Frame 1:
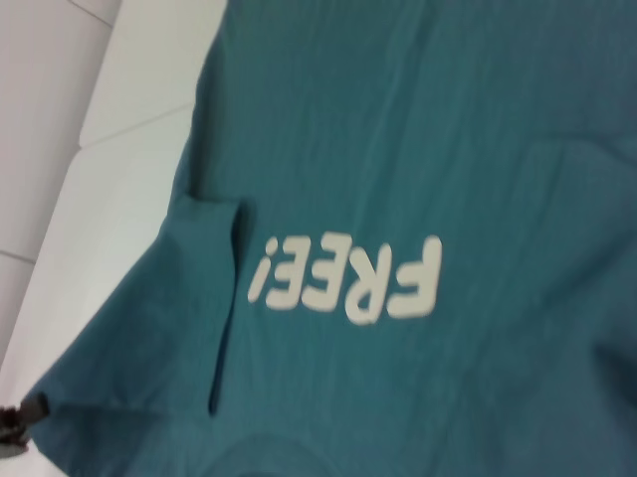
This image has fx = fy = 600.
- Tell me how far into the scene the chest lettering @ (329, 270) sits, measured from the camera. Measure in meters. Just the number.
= 0.409
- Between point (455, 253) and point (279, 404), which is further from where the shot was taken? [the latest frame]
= point (279, 404)
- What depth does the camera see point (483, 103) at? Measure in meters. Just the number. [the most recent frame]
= 0.361
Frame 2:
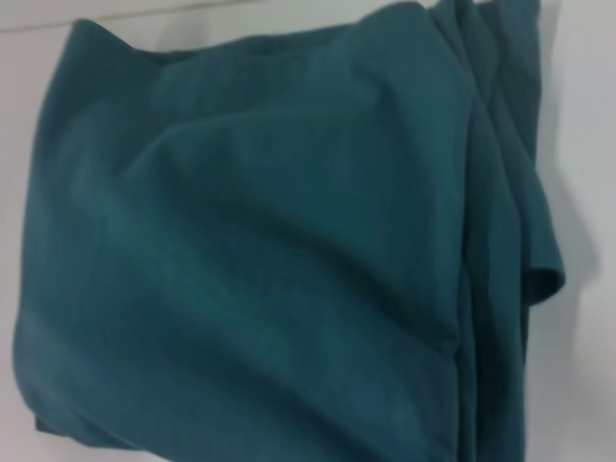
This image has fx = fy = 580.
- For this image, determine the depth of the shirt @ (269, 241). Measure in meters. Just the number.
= 0.253
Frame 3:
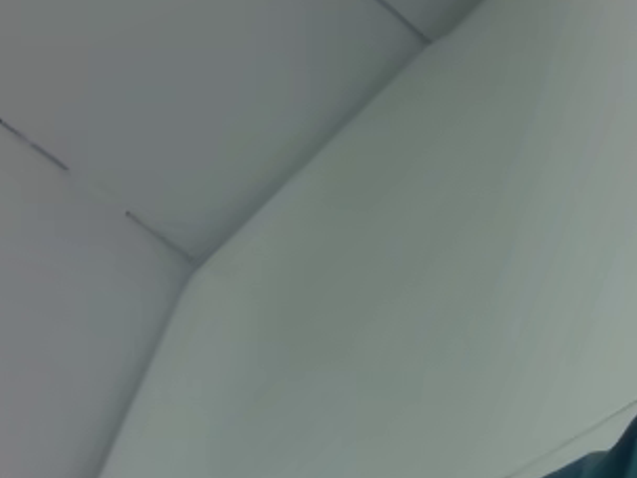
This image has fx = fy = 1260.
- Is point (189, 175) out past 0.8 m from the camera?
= Yep.
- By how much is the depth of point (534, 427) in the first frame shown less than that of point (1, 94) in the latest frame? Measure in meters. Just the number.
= 0.956
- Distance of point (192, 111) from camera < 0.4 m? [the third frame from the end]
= Nope.
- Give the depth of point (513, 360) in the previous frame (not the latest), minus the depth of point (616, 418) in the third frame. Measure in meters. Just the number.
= -0.247
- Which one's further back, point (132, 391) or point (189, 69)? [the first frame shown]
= point (189, 69)
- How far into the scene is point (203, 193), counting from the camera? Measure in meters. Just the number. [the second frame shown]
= 0.262
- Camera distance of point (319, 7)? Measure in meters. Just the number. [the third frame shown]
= 1.090
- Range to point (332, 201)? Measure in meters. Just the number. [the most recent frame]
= 1.052
